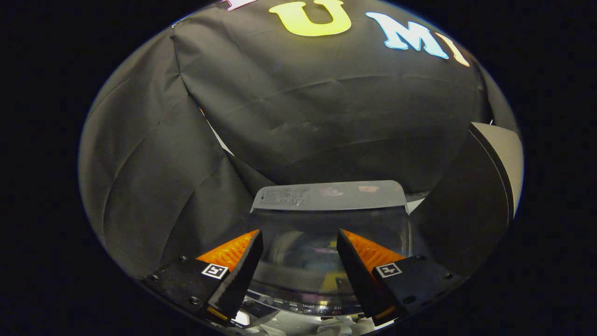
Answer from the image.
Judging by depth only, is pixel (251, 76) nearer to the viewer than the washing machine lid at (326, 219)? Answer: no
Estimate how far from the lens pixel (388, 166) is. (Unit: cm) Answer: 77.3
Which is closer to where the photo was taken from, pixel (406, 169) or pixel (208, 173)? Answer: pixel (208, 173)
